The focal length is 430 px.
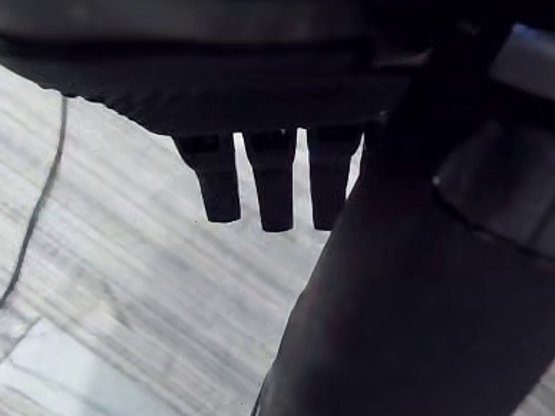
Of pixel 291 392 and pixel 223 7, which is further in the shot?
pixel 291 392

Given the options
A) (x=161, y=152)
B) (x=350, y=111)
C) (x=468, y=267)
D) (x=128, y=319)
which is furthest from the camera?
(x=161, y=152)

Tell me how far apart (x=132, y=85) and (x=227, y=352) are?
582 mm

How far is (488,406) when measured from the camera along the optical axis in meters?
0.065

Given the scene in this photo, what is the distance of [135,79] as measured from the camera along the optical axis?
6.5cm

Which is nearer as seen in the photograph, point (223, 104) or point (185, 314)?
point (223, 104)

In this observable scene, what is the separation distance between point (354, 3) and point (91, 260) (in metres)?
0.642

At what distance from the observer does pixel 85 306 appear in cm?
60.3

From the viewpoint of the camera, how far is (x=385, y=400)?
6.8cm

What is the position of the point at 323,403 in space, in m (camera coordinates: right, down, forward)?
(0.008, 0.036, 0.076)

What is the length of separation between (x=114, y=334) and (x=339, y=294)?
1.952 ft

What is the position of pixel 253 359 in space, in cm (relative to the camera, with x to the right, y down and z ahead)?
(-3.5, 21.7, 60.3)

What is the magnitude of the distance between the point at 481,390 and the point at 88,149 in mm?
712

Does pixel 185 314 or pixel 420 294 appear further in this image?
pixel 185 314

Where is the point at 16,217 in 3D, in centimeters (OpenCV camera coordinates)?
(-36.7, 1.6, 63.7)

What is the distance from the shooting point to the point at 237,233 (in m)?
0.671

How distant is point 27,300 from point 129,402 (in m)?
0.194

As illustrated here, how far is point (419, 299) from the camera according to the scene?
5.8 cm

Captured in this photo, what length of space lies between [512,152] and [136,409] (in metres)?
0.617

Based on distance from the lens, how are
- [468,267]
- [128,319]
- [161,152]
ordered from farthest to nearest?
[161,152]
[128,319]
[468,267]

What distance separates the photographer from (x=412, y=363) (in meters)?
0.064

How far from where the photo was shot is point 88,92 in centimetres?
7.2

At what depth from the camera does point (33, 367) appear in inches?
22.28
